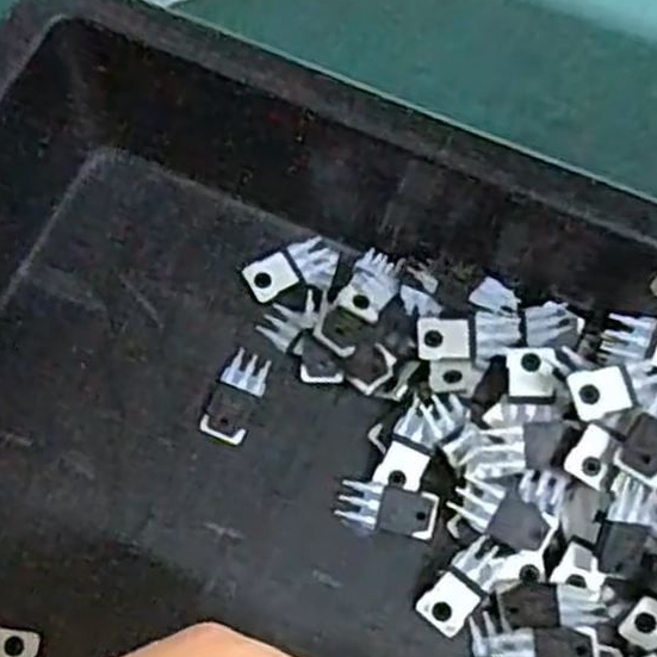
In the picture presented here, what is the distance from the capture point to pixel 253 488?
335mm

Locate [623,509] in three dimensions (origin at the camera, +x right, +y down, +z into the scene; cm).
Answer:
(9.1, 5.7, 30.3)

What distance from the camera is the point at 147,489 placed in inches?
13.04

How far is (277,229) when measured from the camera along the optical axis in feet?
1.211

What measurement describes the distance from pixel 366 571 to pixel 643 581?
93mm

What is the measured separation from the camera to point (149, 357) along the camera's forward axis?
1.145ft

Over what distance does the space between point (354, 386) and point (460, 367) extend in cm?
3.9

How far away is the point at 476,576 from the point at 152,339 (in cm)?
14.3

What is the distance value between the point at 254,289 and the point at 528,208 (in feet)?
0.335

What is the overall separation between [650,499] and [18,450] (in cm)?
21.3

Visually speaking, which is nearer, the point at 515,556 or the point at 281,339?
the point at 515,556

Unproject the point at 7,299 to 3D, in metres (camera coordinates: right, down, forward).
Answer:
(-0.120, -0.011, 0.349)

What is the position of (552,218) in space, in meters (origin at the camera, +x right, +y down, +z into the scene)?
(0.077, -0.038, 0.346)

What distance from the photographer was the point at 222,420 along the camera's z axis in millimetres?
341

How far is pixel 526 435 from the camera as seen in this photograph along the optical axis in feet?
1.039

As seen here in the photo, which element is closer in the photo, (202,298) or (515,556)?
(515,556)

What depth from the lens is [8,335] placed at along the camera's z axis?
0.344 metres

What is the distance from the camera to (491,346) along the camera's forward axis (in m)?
0.329

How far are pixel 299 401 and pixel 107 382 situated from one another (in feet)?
0.232

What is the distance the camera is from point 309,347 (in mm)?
348
